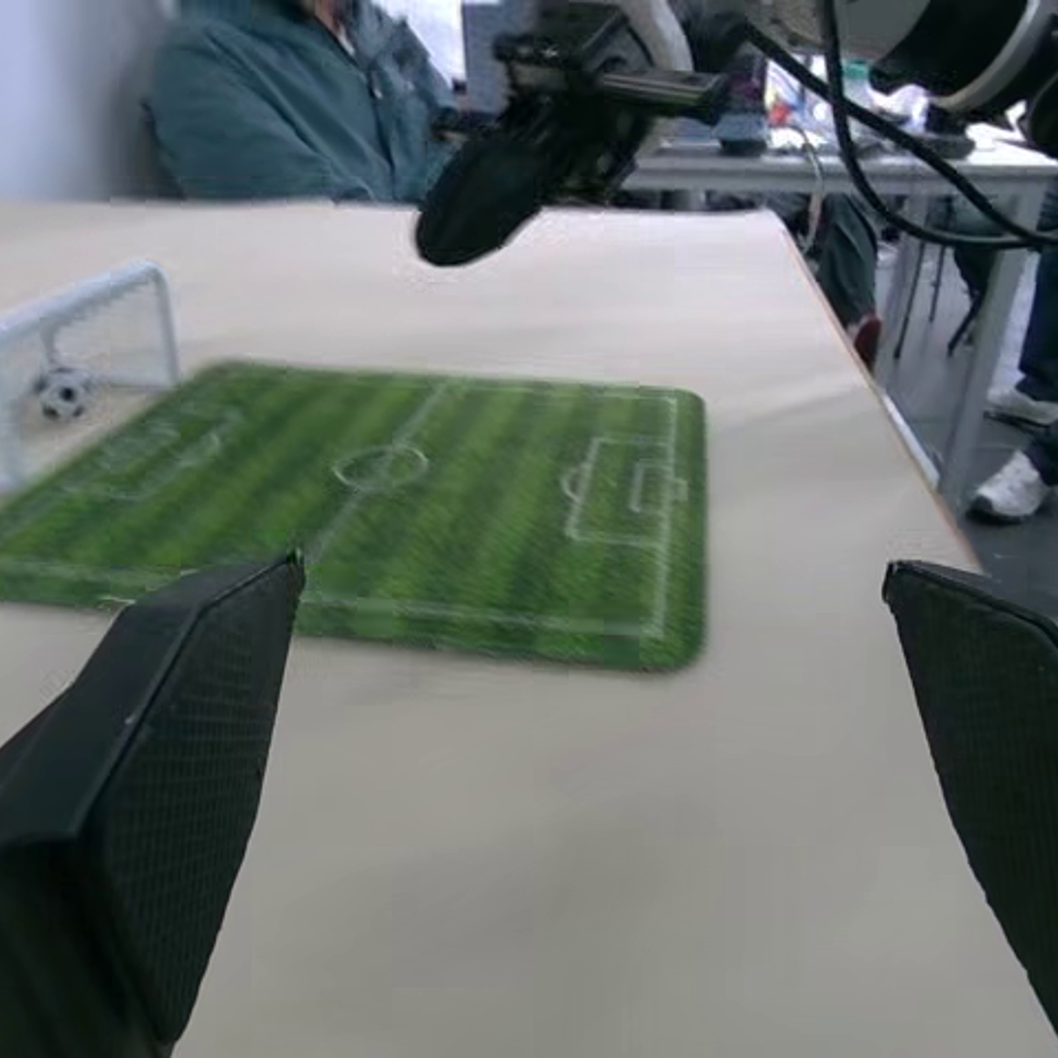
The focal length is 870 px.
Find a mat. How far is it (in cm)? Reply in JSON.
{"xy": [404, 497], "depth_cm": 29.2}
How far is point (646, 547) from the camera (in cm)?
26.4
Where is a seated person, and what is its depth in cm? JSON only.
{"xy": [303, 113], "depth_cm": 108.1}
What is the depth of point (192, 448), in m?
0.327
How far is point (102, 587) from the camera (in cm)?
24.4
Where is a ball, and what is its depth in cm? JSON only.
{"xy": [62, 395], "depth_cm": 36.5}
